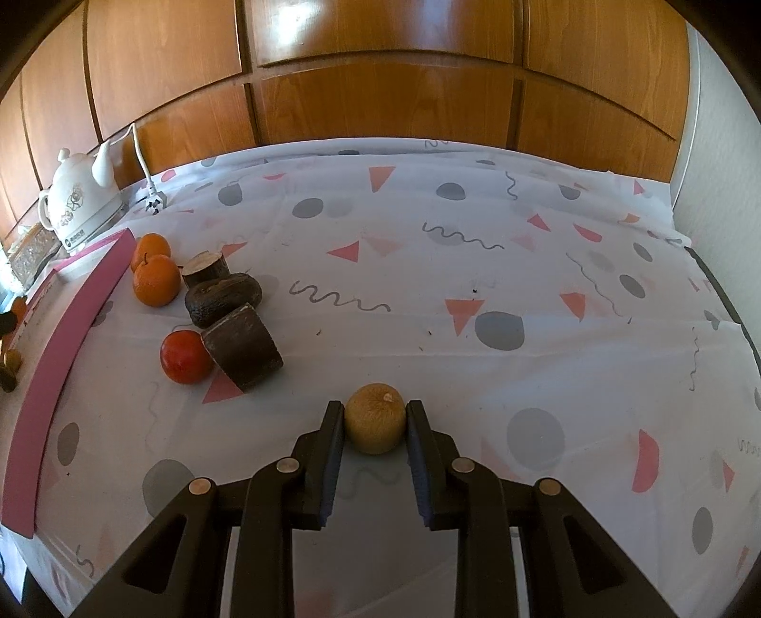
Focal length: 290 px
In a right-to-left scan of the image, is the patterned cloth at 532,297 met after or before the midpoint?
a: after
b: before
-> b: before
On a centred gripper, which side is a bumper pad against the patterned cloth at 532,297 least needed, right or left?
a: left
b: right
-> a: left
